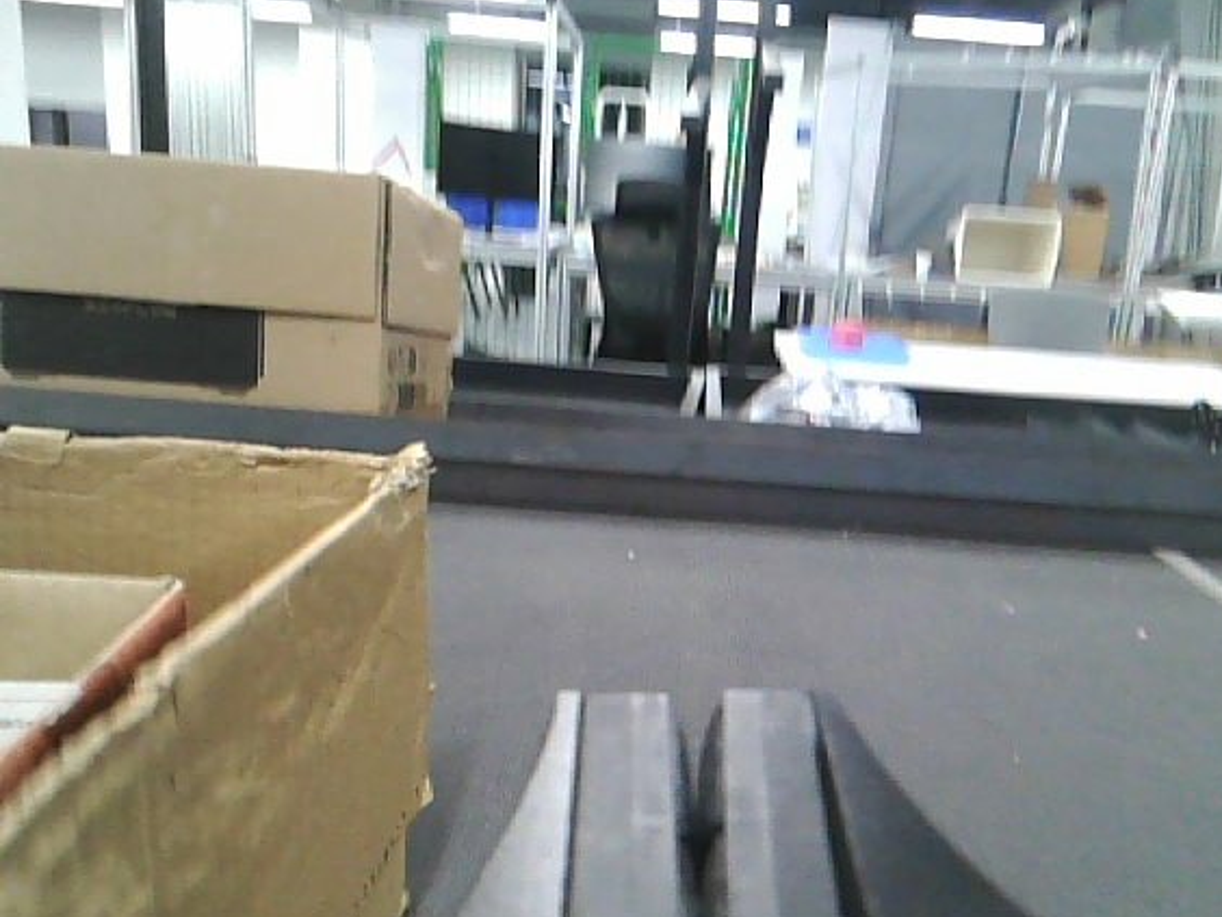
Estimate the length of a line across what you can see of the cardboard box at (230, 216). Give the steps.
True size ≈ 12.6 cm
Edge pixels: (222, 307), (236, 165)
Size in pixels = √((236 - 222)² + (307 - 165)²) = 143 px
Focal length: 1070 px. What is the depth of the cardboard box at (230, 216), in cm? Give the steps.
Distance = focal length × true size / size in pixels = 1070 × 12.6 / 143 = 94.3 cm
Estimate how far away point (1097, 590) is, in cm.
88.9
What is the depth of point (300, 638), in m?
0.271
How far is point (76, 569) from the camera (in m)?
0.404
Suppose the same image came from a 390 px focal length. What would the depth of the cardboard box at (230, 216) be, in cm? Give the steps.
Distance = focal length × true size / size in pixels = 390 × 12.6 / 143 = 34.4 cm
